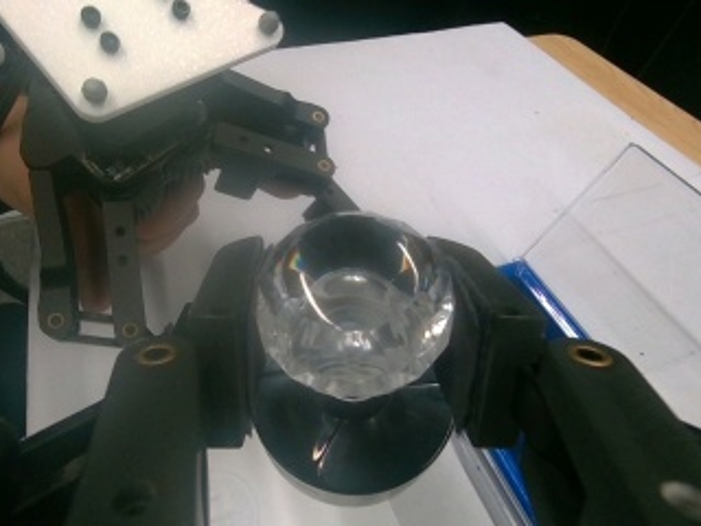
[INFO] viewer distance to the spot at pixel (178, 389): 6.2 centimetres
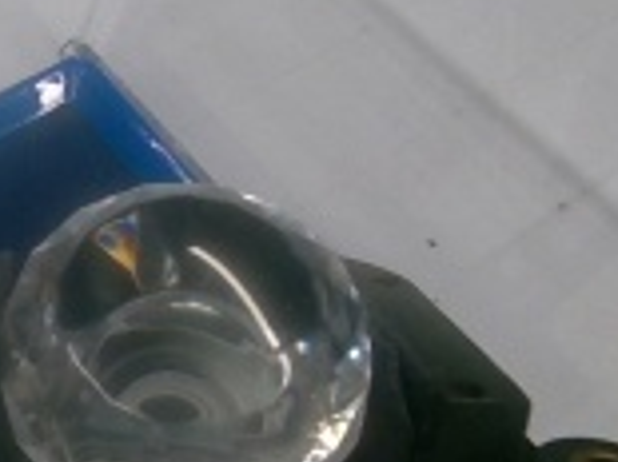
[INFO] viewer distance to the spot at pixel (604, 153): 21.0 centimetres
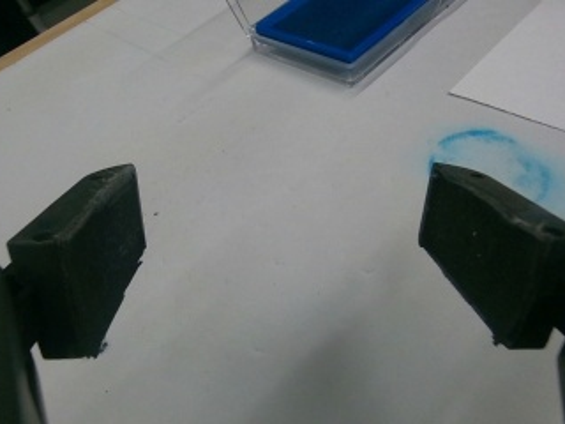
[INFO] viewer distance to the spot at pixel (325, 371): 13.1 centimetres
